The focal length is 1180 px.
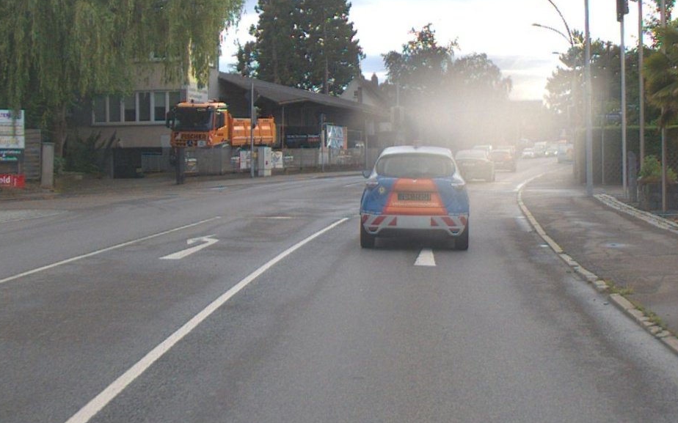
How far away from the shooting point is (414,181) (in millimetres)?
17588

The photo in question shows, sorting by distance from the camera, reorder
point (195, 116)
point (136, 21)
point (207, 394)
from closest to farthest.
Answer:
point (207, 394) → point (136, 21) → point (195, 116)

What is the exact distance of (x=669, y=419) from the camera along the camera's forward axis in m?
6.72

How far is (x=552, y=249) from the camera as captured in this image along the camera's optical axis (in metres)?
17.6

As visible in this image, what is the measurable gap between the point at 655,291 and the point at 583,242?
6.69 metres

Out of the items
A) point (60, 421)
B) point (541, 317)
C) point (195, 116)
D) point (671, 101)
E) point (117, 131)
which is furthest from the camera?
point (117, 131)

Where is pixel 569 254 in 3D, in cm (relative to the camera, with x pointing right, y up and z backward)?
(324, -57, -1661)

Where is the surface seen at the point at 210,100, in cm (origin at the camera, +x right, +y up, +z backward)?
(-610, 504, -5659)

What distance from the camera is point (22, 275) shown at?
1348 cm

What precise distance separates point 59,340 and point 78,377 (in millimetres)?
1610

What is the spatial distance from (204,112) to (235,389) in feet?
167

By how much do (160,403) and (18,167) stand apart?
40.1 metres

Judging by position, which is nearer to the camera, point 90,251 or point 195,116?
point 90,251

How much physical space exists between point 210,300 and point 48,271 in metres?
3.42

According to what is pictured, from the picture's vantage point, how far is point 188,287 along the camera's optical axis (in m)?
12.4

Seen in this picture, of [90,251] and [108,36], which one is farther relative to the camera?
[108,36]

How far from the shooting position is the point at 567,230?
68.1ft

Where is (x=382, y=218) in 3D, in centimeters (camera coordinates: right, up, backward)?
(64, -10, -1757)

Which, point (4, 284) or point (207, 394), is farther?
point (4, 284)

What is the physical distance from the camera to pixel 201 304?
11.1m

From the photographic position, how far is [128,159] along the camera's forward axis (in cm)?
6444

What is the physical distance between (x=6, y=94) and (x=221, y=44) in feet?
29.6

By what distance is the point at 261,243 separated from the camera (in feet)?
59.2
